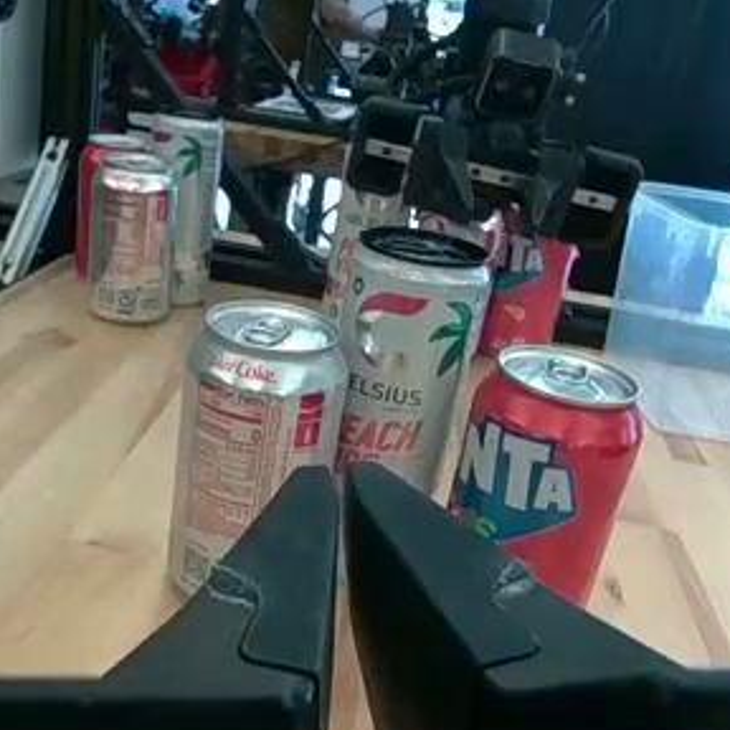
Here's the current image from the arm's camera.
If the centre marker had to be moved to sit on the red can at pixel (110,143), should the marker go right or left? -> Left
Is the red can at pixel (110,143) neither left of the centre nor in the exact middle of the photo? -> No
